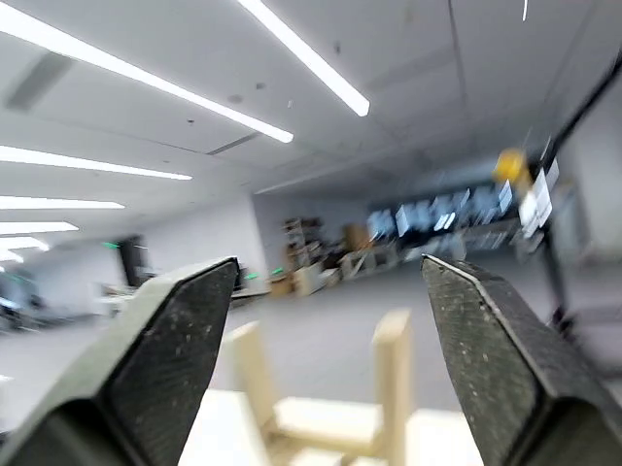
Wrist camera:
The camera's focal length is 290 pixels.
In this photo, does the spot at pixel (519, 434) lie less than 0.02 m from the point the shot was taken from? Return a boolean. False
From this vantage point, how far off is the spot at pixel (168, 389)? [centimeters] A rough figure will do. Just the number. 6
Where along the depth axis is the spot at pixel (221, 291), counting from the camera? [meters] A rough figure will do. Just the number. 0.09
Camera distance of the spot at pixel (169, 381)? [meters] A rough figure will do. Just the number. 0.06
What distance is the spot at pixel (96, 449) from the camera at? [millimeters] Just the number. 49
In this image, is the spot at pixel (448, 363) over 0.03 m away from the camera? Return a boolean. True
